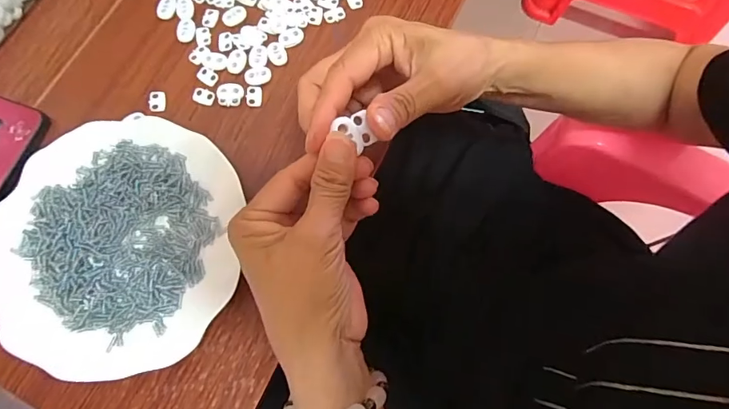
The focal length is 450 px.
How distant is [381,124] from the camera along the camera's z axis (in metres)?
0.232

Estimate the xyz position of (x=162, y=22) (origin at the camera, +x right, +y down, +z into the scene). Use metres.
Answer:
(-0.185, -0.166, 0.396)

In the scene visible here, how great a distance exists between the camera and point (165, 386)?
312mm

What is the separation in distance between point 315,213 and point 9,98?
1.073ft

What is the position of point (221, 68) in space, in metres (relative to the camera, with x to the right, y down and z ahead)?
(-0.124, -0.118, 0.378)

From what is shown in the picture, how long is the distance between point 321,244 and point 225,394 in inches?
6.55

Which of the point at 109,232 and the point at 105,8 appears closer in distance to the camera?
the point at 109,232

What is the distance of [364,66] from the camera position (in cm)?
24.7

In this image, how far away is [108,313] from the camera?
31.1cm

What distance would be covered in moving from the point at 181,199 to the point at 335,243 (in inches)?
6.93

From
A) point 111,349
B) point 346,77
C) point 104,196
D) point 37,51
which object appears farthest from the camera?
point 37,51

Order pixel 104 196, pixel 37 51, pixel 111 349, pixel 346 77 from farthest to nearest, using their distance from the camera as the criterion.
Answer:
pixel 37 51, pixel 104 196, pixel 111 349, pixel 346 77

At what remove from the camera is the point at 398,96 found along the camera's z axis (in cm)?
24.3

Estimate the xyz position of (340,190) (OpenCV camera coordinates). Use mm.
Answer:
(-12, -7, 230)

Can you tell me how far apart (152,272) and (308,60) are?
215mm

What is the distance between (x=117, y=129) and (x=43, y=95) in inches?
3.50

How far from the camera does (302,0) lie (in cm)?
39.9

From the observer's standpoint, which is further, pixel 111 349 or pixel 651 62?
pixel 651 62

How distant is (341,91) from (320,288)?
106mm

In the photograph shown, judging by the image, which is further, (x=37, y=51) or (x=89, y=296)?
(x=37, y=51)

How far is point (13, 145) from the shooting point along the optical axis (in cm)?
35.0

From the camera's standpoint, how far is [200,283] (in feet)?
1.048

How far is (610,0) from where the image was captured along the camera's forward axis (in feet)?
2.953
